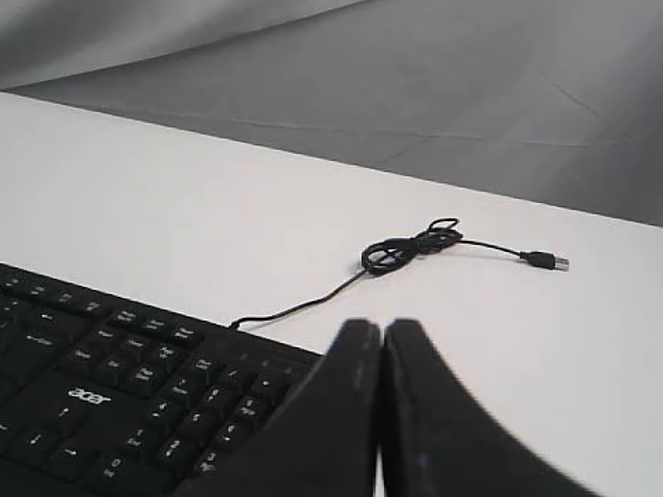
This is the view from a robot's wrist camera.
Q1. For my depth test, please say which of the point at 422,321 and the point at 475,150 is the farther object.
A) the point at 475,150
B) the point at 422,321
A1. A)

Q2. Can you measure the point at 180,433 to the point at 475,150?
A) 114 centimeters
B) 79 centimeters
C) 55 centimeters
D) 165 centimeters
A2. B)

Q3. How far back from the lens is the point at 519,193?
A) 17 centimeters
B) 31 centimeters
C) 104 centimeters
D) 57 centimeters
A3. C)

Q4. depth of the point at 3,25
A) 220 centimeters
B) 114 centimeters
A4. B)

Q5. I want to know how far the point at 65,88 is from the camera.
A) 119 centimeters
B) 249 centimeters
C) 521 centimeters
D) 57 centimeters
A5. A)

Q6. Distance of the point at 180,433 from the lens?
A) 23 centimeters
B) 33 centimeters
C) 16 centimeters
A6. B)

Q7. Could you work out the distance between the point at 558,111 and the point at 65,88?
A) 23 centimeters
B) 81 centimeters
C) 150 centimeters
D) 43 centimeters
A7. B)

